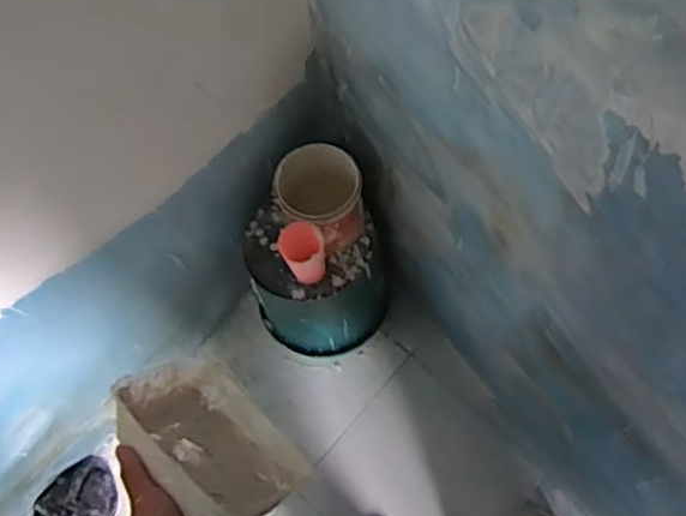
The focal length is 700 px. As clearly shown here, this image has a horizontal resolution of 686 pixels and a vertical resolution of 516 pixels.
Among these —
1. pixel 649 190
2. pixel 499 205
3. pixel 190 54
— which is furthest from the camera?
pixel 190 54

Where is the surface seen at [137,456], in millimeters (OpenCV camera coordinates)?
(-180, 173, 628)

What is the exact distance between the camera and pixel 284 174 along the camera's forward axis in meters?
1.279

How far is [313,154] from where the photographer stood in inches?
49.61

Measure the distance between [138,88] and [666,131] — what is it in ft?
2.647

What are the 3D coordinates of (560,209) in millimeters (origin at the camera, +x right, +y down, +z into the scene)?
(264, -59, 837)

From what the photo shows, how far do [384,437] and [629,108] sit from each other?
1158 millimetres

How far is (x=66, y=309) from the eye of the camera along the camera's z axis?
118.3 cm

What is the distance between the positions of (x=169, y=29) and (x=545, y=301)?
71.1cm

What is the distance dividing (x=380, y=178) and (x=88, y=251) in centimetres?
59.7

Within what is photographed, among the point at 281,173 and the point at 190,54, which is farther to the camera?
the point at 281,173

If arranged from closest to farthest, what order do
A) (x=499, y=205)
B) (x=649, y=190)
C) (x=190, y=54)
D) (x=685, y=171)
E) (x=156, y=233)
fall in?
(x=685, y=171) → (x=649, y=190) → (x=499, y=205) → (x=190, y=54) → (x=156, y=233)

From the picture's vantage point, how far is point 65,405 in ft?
4.567

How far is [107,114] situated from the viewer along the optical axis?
1099mm

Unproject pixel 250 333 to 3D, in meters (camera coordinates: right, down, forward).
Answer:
(-0.230, 0.185, 1.761)

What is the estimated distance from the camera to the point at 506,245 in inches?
41.51

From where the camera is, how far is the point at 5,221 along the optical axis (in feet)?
3.467

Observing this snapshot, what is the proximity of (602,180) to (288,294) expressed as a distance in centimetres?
77.6

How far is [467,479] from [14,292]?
1.056 m

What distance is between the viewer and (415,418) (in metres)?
1.662

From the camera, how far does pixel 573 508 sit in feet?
4.953

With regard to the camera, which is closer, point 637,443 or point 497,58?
point 497,58
